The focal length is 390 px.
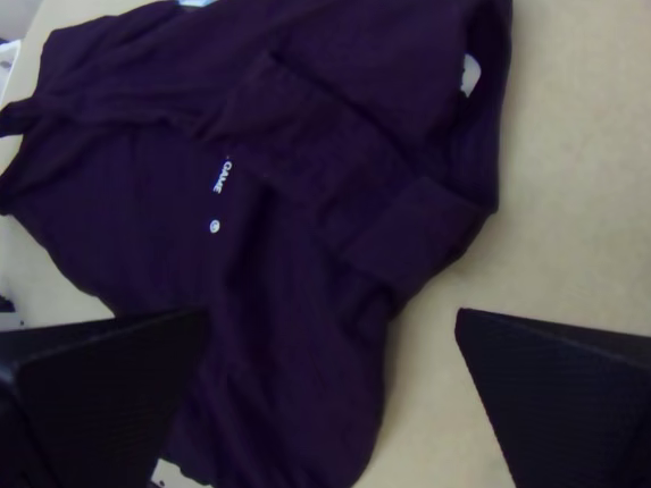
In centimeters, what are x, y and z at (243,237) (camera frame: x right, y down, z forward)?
(-5.9, -0.4, 27.8)

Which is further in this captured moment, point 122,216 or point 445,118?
point 122,216

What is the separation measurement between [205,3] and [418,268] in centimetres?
28.9

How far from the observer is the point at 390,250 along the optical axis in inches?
8.89

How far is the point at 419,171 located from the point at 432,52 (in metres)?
0.07

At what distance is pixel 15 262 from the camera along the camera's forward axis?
434 millimetres

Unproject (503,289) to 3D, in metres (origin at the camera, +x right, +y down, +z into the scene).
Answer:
(0.109, 0.030, 0.222)

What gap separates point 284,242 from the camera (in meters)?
0.27

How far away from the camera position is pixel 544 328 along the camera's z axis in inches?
2.68

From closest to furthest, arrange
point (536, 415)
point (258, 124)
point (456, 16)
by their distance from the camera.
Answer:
point (536, 415) < point (456, 16) < point (258, 124)

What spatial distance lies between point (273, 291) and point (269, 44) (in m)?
0.18

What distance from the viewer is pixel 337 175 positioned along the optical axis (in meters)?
0.24

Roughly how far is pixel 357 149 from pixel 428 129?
0.151ft

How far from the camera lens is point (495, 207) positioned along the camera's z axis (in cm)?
22.1

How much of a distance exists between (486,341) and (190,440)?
269 millimetres

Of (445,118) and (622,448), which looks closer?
(622,448)

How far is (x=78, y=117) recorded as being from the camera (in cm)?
35.2

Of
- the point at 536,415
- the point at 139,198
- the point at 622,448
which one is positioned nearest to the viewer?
the point at 622,448

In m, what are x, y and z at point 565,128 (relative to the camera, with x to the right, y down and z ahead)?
(0.155, -0.073, 0.210)

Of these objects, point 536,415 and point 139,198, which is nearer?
point 536,415

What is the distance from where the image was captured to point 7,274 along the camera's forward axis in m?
0.45

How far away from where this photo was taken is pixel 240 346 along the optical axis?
265mm

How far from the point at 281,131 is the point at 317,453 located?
0.751 feet
